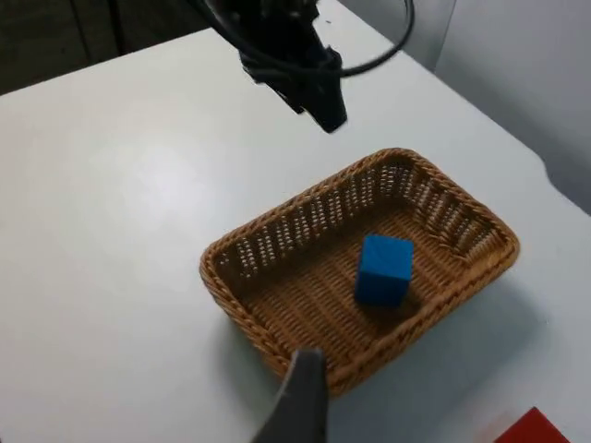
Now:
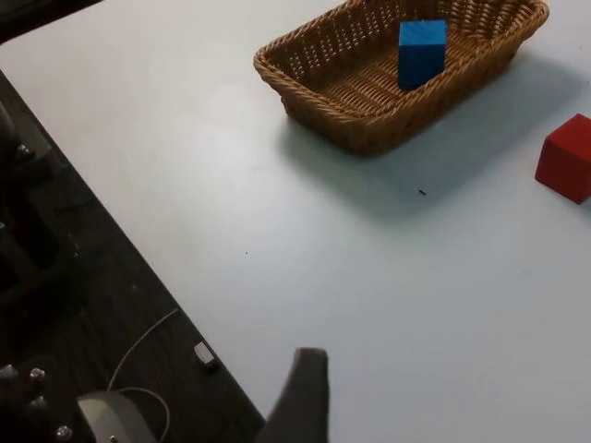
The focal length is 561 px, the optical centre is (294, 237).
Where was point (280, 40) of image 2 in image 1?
[233, 235]
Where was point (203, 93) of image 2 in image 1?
[137, 259]
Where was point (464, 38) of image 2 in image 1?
[426, 236]
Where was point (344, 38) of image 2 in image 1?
[304, 225]
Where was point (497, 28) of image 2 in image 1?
[462, 238]
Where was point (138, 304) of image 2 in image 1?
hidden
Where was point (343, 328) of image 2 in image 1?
out of view
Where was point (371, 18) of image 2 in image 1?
[335, 203]
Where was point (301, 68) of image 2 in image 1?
[253, 263]
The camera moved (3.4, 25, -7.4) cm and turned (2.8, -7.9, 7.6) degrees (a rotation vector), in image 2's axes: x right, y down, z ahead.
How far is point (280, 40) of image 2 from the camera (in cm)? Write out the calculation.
In image 1: (233, 235)
Lens distortion: small
With the camera's turn undone = (233, 235) rotated by (-2.8, 7.9, -7.6) degrees = (312, 265)
Parallax in y = 265 - 40 = 225 px
Pixels from centre = 265 - 237 = 28 px
Depth = (focal length × move down - pixels from centre × move ahead) / parallax = (561 × 25 - 28 × (-7.4)) / 225 = (14025 - (-207.2)) / 225 = 14232.2 / 225 = 63.3 cm
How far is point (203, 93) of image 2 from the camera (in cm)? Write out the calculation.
In image 1: (137, 259)
Lens distortion: small
With the camera's turn undone = (137, 259) rotated by (-2.8, 7.9, -7.6) degrees = (223, 301)
Parallax in y = 301 - 93 = 208 px
Pixels from centre = 301 - 237 = 64 px
Depth = (focal length × move down - pixels from centre × move ahead) / parallax = (561 × 25 - 64 × (-7.4)) / 208 = (14025 - (-473.6)) / 208 = 14498.6 / 208 = 69.7 cm
